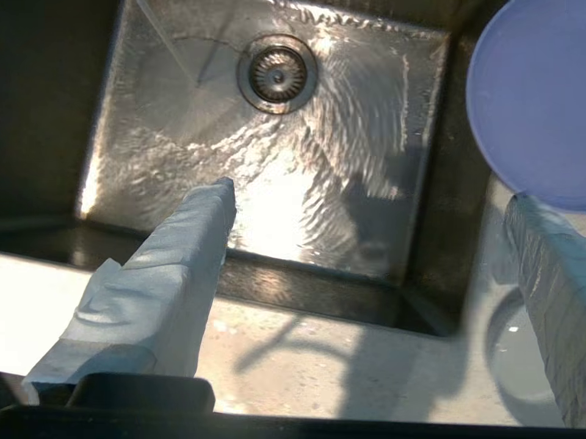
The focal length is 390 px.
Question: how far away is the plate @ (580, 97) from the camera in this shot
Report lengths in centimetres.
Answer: 32.3 cm.

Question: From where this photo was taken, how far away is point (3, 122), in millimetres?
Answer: 466 mm.

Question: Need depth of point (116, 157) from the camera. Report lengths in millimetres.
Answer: 618 mm.

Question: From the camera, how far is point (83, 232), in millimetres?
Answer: 542 mm.

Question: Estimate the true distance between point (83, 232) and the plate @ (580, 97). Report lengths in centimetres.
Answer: 58.8 cm.

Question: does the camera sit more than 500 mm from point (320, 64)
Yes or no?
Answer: Yes.

